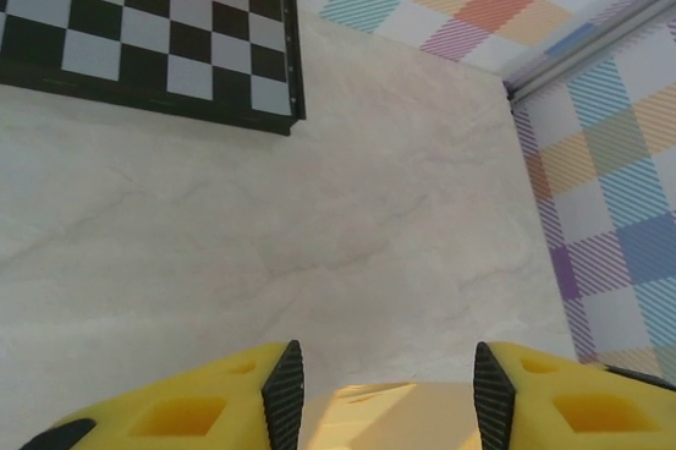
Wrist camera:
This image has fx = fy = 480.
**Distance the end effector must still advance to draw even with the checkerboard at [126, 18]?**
about 38.2 cm

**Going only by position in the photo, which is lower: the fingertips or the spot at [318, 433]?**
the spot at [318, 433]

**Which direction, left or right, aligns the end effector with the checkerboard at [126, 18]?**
left

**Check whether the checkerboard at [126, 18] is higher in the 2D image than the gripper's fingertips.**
yes

